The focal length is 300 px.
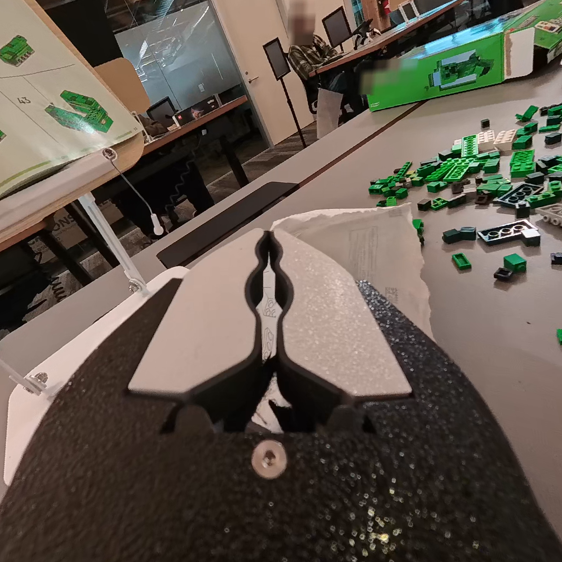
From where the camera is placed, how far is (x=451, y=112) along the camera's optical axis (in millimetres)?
479

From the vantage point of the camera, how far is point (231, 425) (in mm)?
190

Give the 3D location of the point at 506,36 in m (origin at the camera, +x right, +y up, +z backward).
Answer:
(0.347, 0.383, -0.444)

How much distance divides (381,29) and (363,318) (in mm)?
4103

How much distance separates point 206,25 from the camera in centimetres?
323.4

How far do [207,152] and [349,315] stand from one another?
14.204 ft

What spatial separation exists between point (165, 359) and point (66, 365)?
0.324m

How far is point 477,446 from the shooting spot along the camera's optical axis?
6.0 centimetres

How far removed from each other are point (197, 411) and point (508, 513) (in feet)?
0.178

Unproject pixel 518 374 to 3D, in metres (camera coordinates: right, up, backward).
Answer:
(0.117, -0.045, -0.160)

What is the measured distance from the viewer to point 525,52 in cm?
43.7

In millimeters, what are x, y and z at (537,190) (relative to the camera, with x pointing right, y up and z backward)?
(210, 77, -250)

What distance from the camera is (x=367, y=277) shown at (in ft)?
0.482

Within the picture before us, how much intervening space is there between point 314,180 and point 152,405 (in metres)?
0.463

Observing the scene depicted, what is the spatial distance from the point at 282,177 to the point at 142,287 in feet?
1.109

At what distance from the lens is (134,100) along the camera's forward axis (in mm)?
1324

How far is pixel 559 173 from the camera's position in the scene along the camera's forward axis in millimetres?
252

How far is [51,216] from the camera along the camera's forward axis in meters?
1.359
